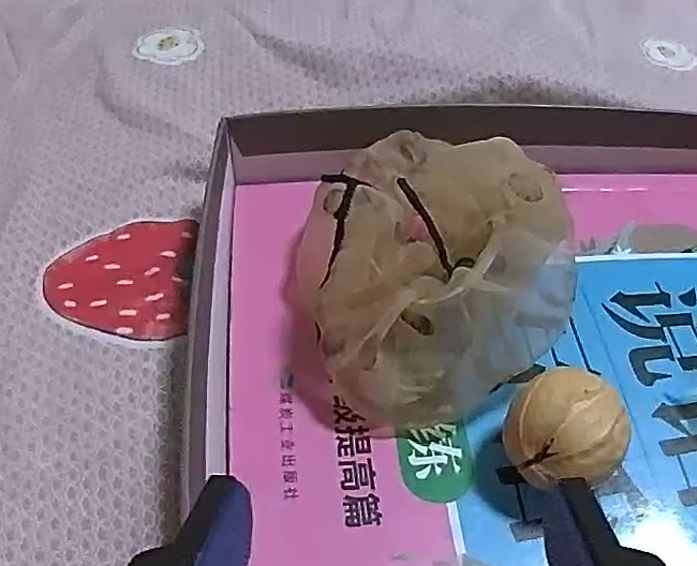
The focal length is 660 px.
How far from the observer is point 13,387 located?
0.188m

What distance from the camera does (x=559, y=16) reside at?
0.354 metres

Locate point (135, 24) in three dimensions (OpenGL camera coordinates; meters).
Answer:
(-0.121, 0.146, -0.340)

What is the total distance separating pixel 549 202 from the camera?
0.184 m

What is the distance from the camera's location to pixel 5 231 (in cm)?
23.4

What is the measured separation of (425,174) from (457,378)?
0.190ft

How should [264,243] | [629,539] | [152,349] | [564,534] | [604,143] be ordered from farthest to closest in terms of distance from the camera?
[604,143]
[264,243]
[152,349]
[629,539]
[564,534]

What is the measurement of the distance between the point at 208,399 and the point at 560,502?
9.5 centimetres

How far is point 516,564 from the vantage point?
6.06 inches

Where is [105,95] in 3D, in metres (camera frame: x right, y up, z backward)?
(-0.116, 0.089, -0.292)

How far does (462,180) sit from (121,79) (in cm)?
19.8

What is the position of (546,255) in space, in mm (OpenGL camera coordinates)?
(56, 8, -181)

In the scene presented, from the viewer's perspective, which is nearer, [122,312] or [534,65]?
[122,312]

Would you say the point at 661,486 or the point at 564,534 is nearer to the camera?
the point at 564,534

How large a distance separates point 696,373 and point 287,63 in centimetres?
22.5

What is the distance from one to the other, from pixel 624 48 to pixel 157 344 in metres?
0.291

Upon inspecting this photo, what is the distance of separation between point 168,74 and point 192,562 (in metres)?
0.261

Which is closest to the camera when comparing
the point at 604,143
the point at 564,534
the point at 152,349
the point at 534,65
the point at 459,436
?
the point at 564,534

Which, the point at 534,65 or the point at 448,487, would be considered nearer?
the point at 448,487

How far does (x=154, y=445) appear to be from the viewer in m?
0.179

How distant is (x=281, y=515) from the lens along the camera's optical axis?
163mm

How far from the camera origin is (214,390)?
17.2cm

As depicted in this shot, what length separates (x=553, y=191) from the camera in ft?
0.609
